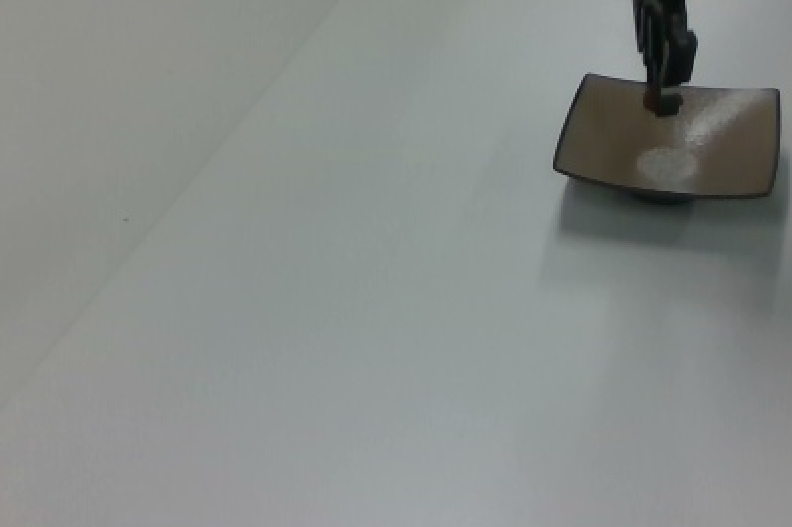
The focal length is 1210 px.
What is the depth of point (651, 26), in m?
1.158
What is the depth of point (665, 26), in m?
1.138
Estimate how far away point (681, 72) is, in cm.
115.9
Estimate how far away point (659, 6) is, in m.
1.144
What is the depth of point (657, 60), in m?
1.170
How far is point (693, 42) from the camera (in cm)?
112.0
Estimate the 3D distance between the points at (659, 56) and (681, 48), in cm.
4.6
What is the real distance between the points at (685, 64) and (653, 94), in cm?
9.5
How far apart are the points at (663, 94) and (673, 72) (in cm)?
3.2
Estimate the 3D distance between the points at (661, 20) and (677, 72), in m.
0.053
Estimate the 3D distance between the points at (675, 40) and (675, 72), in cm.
4.8
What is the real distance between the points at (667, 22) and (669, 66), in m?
0.041
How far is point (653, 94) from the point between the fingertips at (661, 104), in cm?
1.6
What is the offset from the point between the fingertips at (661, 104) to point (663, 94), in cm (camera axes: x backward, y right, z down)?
3.7, -0.8, -0.6
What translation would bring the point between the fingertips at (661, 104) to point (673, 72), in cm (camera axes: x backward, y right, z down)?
6.4, -0.5, -2.3
